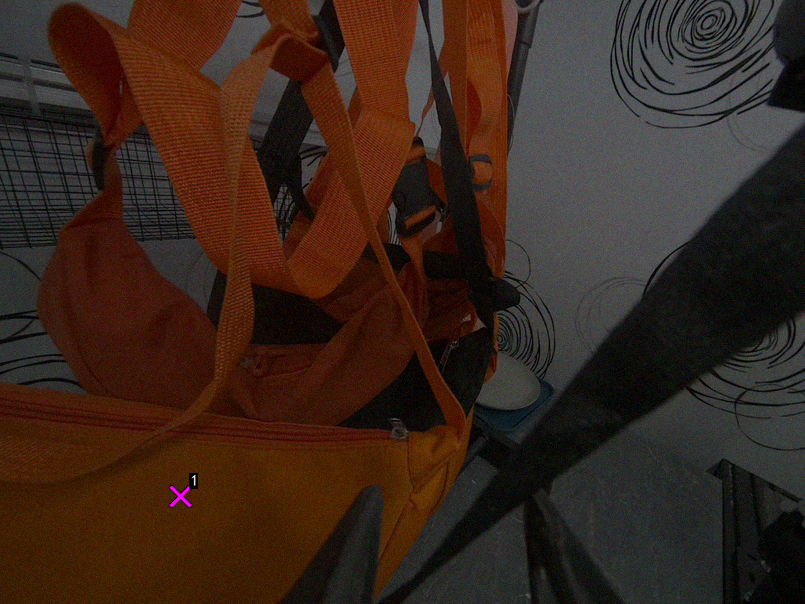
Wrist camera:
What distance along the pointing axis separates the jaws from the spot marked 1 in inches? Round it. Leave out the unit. 2
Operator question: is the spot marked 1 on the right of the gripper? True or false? False.
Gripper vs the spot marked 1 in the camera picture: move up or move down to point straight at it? down
